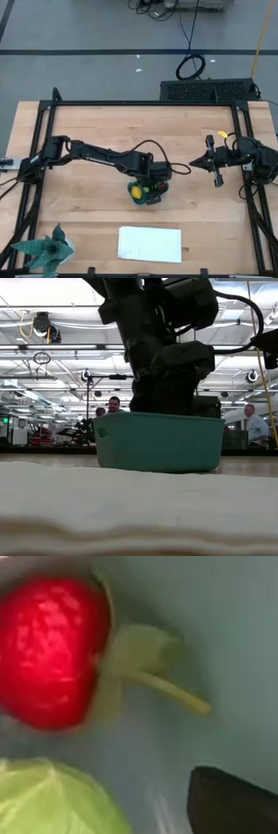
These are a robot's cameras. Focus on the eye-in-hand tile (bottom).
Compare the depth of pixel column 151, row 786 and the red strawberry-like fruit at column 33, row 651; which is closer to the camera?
The red strawberry-like fruit at column 33, row 651
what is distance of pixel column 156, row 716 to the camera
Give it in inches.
Approximately 5.3 in
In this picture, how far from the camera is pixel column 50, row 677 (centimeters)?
Approximately 10.8 cm
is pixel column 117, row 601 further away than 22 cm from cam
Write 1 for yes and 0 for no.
0
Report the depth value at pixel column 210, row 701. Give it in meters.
Approximately 0.116 m
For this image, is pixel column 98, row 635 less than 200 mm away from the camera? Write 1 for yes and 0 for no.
1
